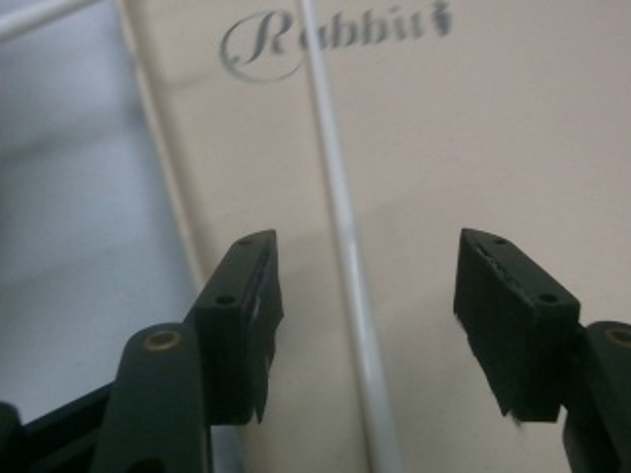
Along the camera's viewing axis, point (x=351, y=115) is 0.152 m out.
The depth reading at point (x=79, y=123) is 0.133 m.
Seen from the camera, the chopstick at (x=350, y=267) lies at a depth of 0.131 m.
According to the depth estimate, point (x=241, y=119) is 0.143 m from the camera.
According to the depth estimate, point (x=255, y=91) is 0.148 m from the camera.
